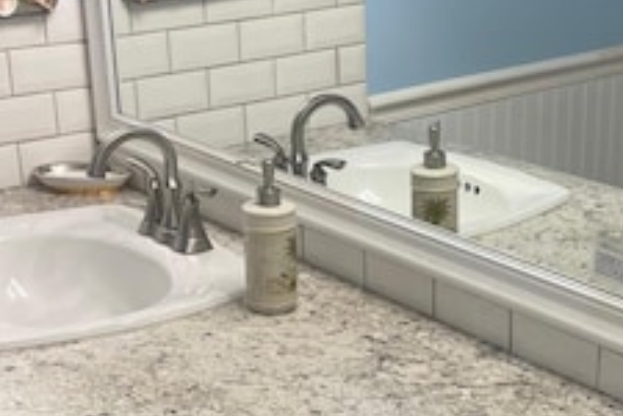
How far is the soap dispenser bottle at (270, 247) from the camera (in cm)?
181.9
